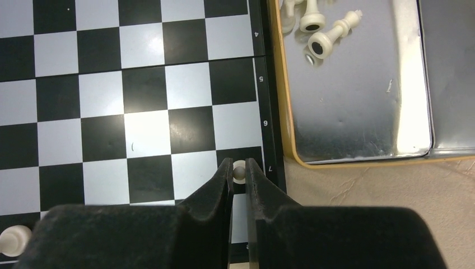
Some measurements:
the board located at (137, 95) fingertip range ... 89 mm
